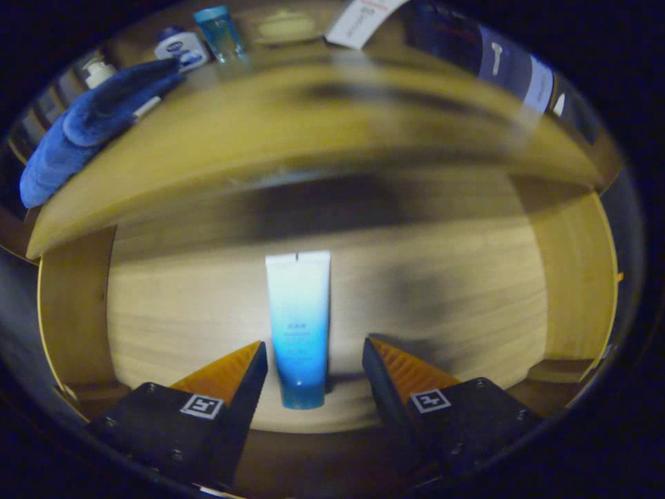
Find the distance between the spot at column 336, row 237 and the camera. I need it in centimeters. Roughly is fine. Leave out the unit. 16
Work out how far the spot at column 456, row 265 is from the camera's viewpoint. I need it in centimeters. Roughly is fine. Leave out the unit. 16
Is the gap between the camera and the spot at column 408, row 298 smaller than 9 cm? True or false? false
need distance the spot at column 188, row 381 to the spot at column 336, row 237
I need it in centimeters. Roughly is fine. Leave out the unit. 14
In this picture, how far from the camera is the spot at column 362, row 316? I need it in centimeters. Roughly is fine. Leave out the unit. 15
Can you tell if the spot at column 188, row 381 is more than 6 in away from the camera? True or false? false
